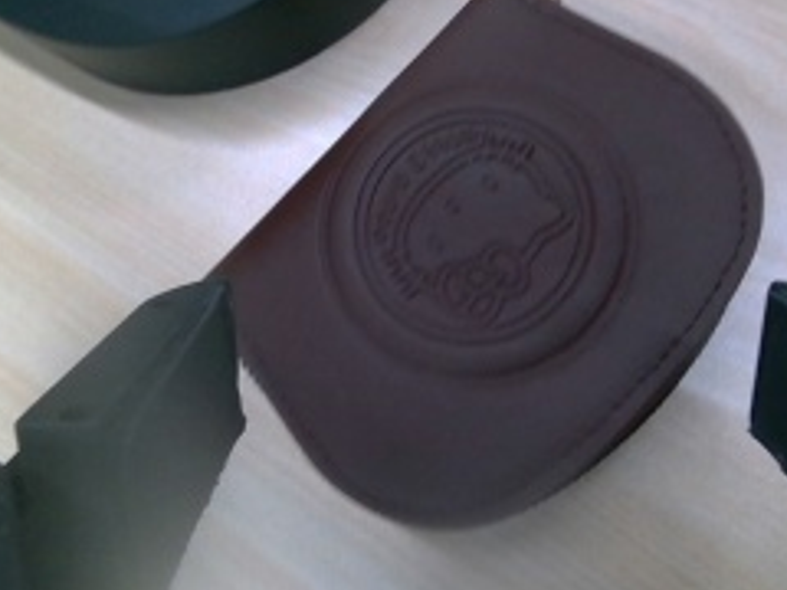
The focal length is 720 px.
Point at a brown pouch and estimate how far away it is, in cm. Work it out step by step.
Pixel: (486, 270)
Edges: (315, 464), (686, 75)
Span in pixels = √((686 - 315)² + (464 - 75)²) = 538 px
True span ≈ 10.6 cm
Distance = focal length × true span / span in pixels = 720 × 10.6 / 538 = 14.2 cm
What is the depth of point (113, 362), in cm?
7.8
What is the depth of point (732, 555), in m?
0.146
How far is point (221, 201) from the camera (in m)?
0.189
